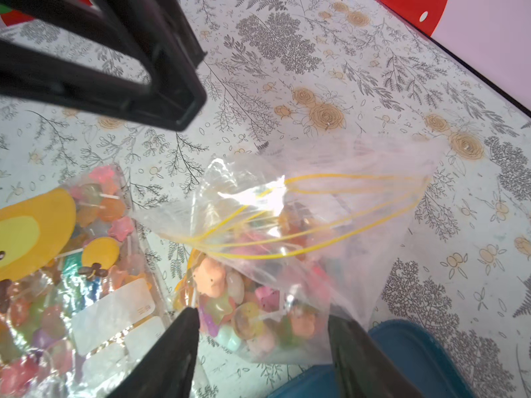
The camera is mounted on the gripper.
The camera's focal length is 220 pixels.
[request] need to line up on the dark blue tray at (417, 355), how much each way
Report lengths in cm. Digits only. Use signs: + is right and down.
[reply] (+12, +10)
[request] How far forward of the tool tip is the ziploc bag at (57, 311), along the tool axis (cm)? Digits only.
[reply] 5
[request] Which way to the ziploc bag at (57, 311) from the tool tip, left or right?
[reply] left
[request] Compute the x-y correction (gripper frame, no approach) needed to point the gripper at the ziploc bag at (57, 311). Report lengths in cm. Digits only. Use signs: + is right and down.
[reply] (-16, +6)
